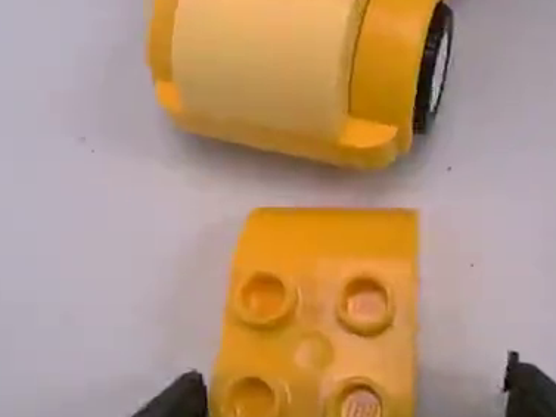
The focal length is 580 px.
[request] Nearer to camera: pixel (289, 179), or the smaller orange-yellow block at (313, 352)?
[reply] the smaller orange-yellow block at (313, 352)
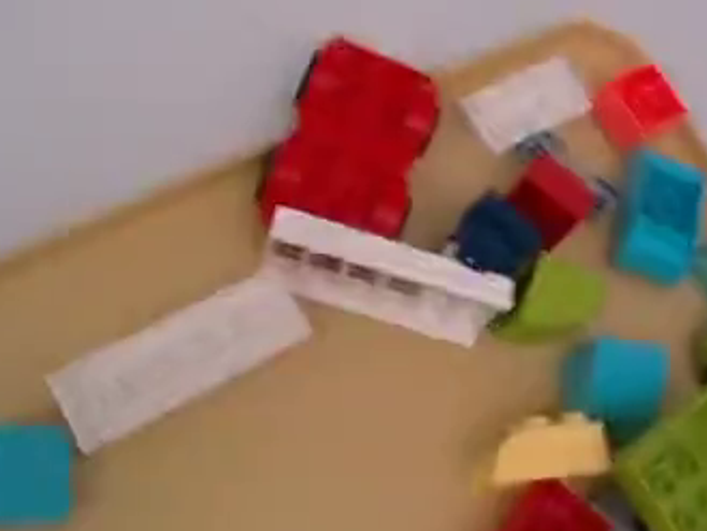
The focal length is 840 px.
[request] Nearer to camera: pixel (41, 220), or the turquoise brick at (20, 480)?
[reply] the turquoise brick at (20, 480)
